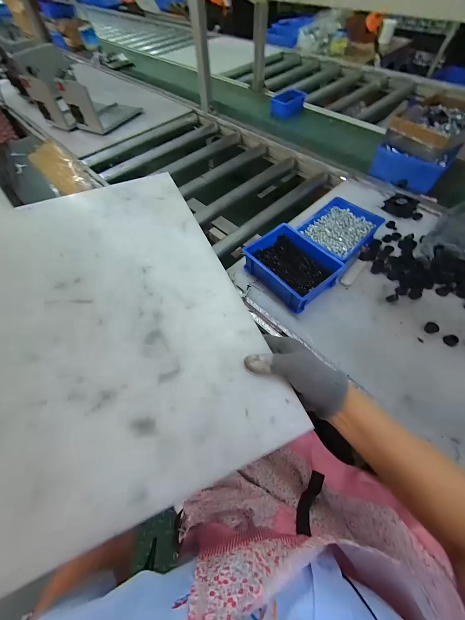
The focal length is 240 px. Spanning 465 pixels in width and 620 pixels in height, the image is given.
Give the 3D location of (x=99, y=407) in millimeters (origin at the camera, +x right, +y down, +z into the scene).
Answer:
(-152, 111, 273)

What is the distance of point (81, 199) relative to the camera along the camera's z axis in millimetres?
499

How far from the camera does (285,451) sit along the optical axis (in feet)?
1.640

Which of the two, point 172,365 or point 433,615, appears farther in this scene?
point 433,615

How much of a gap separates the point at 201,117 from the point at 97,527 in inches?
57.56

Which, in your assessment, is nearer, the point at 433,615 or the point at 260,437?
the point at 260,437

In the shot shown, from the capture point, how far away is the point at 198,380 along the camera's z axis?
290mm

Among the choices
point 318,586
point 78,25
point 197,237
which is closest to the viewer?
point 318,586

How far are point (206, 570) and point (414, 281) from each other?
24.48 inches

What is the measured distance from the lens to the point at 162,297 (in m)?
0.355

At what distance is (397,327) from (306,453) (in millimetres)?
336

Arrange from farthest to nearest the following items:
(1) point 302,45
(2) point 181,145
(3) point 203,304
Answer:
(1) point 302,45, (2) point 181,145, (3) point 203,304

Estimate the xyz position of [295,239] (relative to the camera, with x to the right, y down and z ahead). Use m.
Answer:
(0.156, -0.174, 0.590)

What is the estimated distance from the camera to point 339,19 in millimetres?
1383

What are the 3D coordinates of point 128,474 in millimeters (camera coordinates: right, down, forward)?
(-105, 166, 241)

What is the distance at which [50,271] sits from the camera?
0.393 m

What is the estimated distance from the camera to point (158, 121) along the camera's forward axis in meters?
1.084

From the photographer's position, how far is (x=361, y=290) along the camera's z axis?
565mm

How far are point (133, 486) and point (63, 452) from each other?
0.274ft

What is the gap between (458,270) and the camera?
20.60 inches

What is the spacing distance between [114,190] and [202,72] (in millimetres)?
813

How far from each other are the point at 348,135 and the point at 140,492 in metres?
1.190
